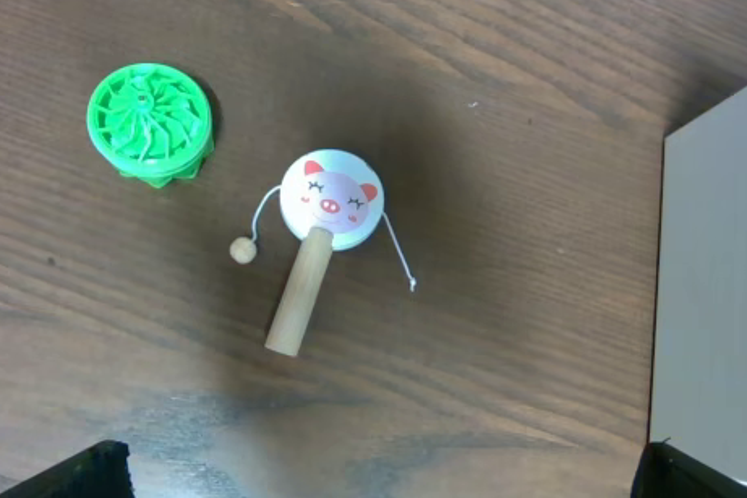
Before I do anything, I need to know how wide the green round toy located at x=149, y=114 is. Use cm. around 5.1 centimeters
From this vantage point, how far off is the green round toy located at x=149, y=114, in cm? around 22.5 centimeters
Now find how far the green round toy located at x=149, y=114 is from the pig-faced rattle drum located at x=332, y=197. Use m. around 0.087 meters
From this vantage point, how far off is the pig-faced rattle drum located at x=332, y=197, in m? around 0.251 meters
